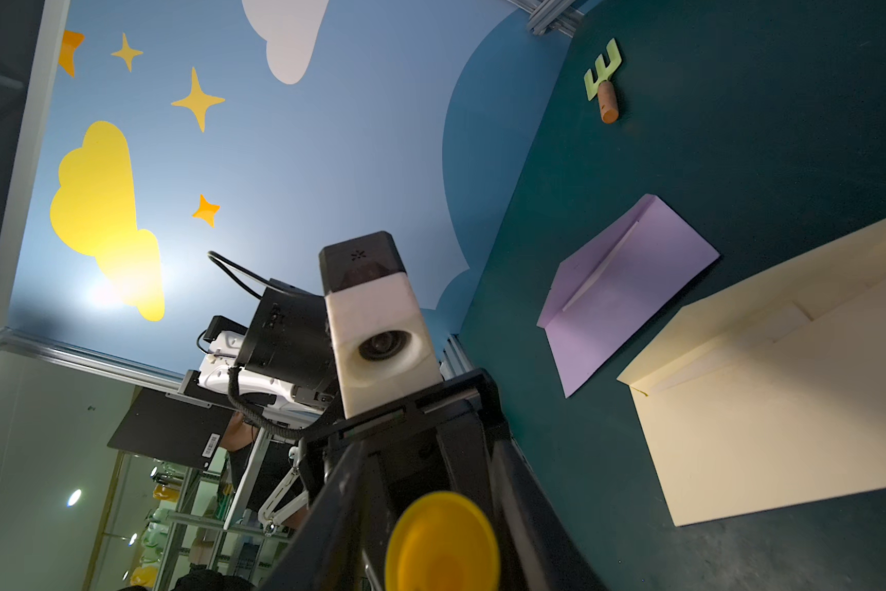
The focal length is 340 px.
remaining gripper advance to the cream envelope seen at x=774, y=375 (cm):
12.6
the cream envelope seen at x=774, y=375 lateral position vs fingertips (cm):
right: 24.3
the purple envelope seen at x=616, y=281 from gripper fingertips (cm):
38.7
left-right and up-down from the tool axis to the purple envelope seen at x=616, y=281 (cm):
right: 22.4; down: 10.6
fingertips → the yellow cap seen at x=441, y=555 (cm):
2.0
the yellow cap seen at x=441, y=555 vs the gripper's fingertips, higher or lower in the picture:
lower
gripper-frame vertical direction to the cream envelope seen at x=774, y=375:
down
